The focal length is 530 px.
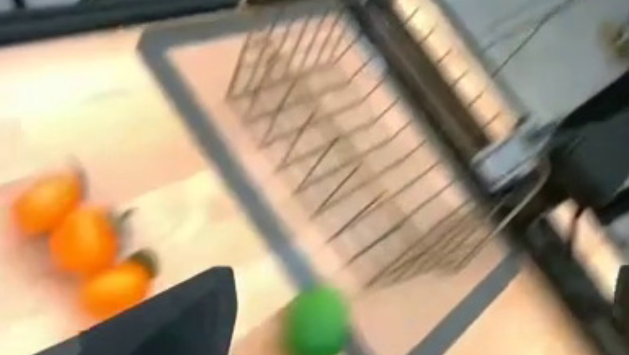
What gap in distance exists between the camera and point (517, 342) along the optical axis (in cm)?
55.8

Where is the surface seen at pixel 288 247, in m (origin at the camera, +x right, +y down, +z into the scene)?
(-0.022, 0.064, 0.487)

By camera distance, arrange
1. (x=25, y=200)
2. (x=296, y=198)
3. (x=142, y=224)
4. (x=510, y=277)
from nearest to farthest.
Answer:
1. (x=25, y=200)
2. (x=142, y=224)
3. (x=296, y=198)
4. (x=510, y=277)

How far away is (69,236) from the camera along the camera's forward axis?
14.39 inches

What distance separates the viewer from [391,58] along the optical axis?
68.5cm

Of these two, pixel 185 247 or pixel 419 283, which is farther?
pixel 419 283

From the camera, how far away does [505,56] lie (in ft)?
8.354

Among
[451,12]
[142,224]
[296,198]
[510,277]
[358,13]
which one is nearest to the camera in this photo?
[142,224]

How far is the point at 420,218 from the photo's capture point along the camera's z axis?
58.2 centimetres

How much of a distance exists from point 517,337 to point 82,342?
0.572 metres

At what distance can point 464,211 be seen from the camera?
618mm

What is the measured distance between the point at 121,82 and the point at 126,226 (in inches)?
5.47

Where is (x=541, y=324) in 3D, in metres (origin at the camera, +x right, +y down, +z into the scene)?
(0.268, 0.174, 0.589)

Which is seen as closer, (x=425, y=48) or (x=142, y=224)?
(x=142, y=224)

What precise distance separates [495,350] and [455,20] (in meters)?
2.172

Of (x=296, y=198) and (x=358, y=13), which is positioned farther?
(x=358, y=13)

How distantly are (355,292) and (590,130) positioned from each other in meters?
0.320

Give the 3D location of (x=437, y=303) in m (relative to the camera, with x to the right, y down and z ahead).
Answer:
(0.128, 0.131, 0.535)

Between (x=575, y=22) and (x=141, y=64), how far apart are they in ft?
10.780

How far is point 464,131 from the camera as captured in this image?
2.207 ft

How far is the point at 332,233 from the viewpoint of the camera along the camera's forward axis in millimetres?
518

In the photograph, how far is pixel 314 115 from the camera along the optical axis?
581 mm

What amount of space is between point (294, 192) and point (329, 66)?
7.35 inches
